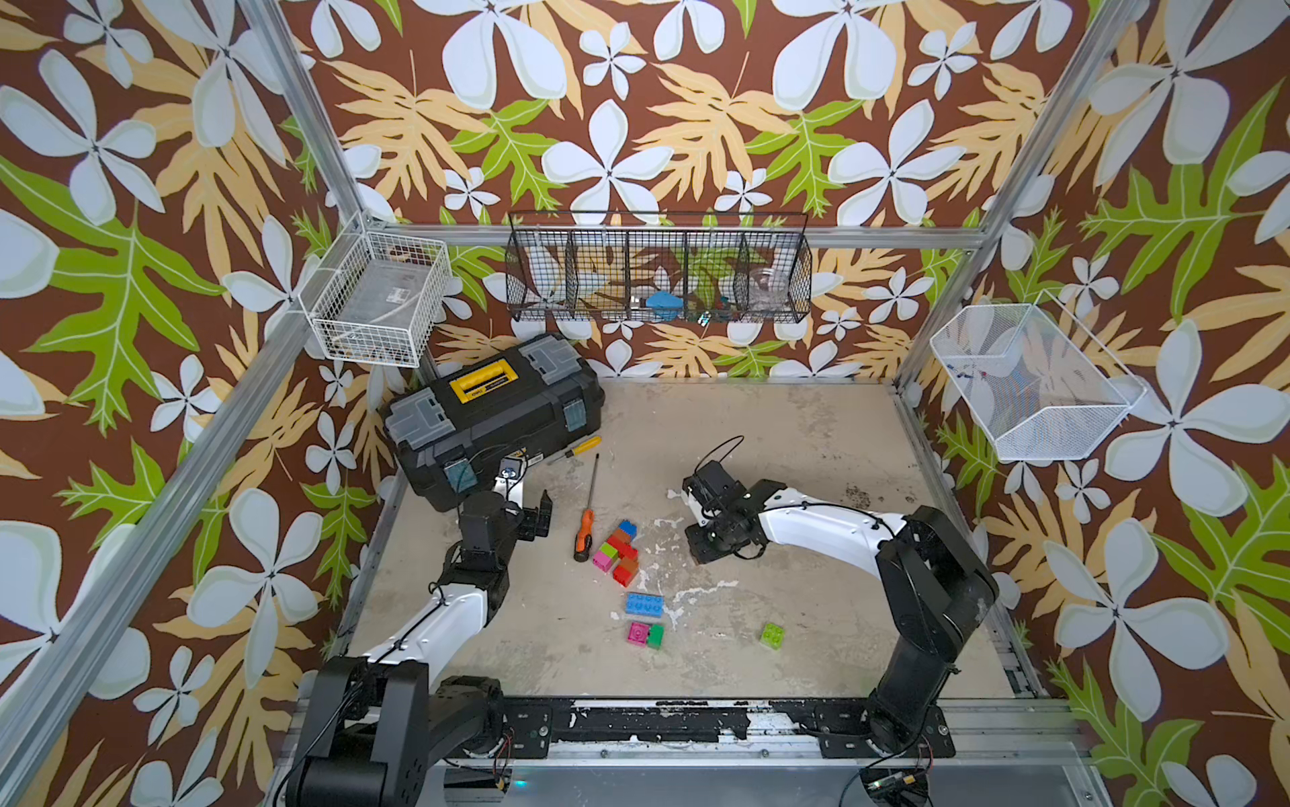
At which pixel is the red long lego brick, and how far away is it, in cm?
(624, 549), 92.3 cm
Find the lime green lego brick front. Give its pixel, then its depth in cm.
(773, 636), 83.7 cm
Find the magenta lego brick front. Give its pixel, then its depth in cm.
(637, 634), 83.5 cm
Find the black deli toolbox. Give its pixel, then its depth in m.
(466, 430), 0.903 m
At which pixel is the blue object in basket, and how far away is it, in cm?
(666, 305), 96.2 cm
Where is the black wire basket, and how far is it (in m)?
(660, 267), 1.021 m
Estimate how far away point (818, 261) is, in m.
1.014
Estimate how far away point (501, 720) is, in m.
0.692
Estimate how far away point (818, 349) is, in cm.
120.0
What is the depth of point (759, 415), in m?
1.165
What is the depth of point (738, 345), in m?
1.191
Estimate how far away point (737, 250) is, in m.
0.959
